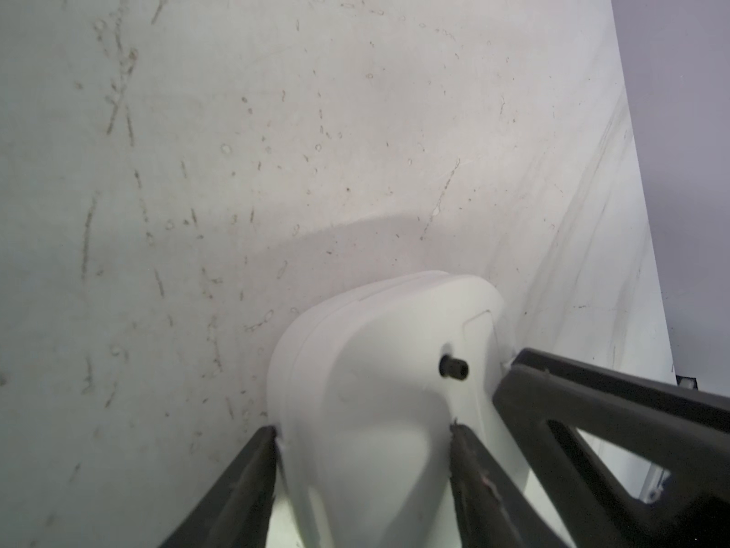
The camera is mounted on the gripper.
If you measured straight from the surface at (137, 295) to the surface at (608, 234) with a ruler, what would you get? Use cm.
36 cm.

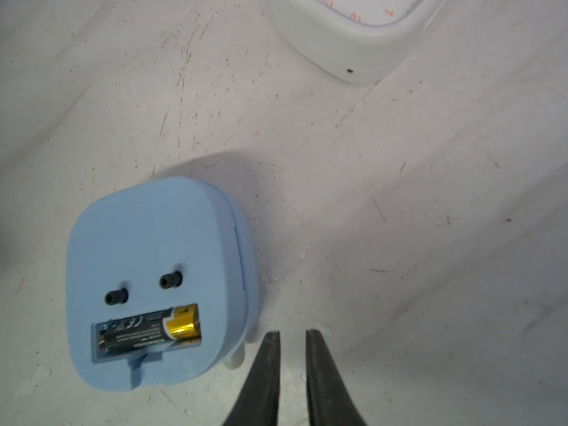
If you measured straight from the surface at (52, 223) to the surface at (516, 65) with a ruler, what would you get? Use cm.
32 cm.

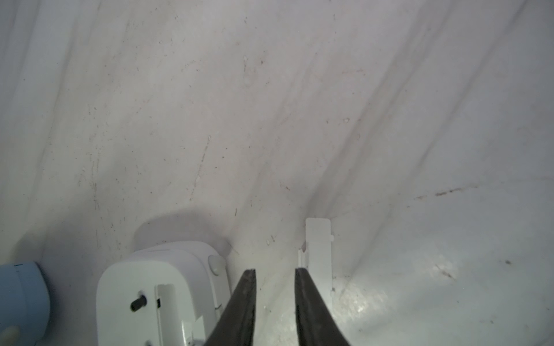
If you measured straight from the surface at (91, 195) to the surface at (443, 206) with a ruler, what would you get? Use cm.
31 cm.

